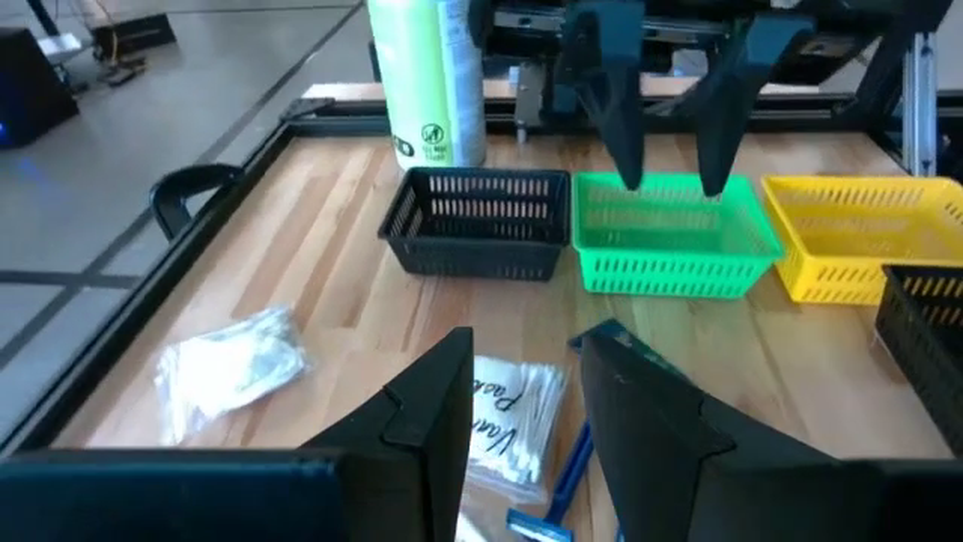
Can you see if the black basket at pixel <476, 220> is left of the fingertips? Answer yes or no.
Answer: yes
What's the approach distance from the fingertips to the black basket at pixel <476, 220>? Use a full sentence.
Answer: The approach-axis offset between the TCP and the black basket at pixel <476, 220> is 395 mm.
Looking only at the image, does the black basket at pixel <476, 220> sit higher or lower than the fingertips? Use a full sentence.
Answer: In the image, the black basket at pixel <476, 220> appears higher than the fingertips.
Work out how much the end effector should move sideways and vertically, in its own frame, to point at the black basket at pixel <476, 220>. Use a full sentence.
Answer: The sideways and vertical offset from the gripper's axis to the black basket at pixel <476, 220> is 20 mm left and 64 mm down.
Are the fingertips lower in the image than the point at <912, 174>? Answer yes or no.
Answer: Yes.
